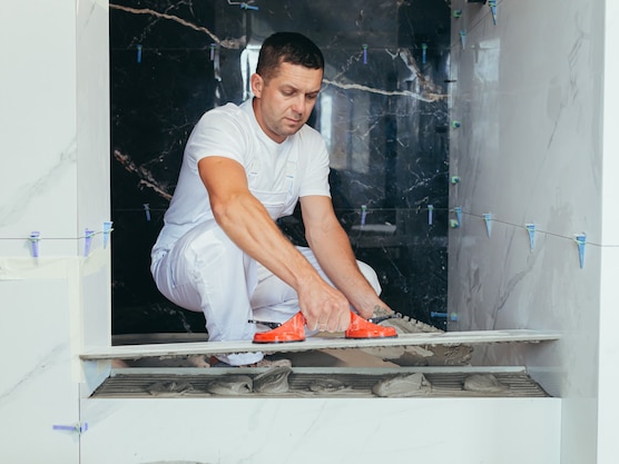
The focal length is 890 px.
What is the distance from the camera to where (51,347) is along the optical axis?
2.01 metres

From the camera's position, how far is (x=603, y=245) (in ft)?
5.96

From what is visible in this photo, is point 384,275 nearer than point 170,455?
No

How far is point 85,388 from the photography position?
206cm

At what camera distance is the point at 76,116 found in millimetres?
1980

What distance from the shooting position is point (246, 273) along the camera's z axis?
2782mm

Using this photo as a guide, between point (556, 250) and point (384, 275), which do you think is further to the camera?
point (384, 275)

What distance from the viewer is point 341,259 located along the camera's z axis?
2.96m

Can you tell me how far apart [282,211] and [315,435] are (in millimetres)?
1169

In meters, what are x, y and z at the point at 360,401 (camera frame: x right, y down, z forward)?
(0.12, 0.40, 2.09)

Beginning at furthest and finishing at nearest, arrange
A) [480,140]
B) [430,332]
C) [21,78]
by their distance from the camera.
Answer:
[480,140], [430,332], [21,78]

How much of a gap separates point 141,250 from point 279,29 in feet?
3.49

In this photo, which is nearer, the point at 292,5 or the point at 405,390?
the point at 405,390

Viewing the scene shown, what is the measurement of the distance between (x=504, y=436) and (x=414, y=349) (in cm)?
78

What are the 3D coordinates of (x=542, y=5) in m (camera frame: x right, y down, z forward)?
(0.59, -0.58, 2.27)

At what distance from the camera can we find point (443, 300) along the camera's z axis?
378 centimetres

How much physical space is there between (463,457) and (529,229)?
2.07ft

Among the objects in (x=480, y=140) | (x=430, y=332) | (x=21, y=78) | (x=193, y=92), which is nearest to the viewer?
(x=21, y=78)

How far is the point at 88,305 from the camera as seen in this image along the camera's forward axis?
6.82 ft

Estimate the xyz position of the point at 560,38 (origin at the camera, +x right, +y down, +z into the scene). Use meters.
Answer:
(0.60, -0.46, 2.12)

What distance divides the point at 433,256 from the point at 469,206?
1.75 ft

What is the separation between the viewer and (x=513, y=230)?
100 inches

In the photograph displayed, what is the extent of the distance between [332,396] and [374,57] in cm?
188
